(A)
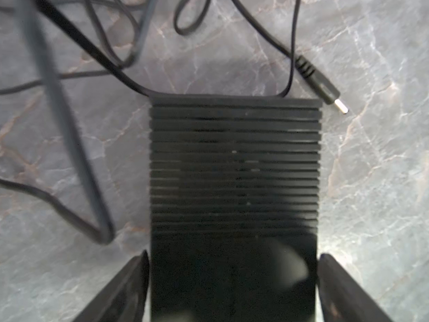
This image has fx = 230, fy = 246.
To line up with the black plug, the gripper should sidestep right.
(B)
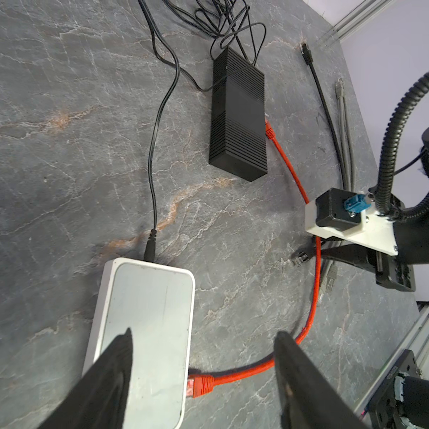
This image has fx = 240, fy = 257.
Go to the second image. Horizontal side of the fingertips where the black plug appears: left
